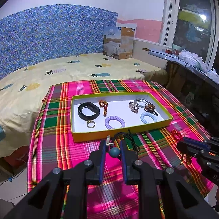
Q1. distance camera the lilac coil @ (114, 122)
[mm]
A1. 276

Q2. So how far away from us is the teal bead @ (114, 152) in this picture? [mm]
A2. 111

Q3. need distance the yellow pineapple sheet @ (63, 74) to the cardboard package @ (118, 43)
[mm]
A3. 950

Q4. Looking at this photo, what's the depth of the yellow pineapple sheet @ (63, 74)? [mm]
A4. 741

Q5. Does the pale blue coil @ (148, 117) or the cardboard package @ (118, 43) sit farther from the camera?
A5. cardboard package

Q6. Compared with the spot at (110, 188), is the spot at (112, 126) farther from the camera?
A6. yes

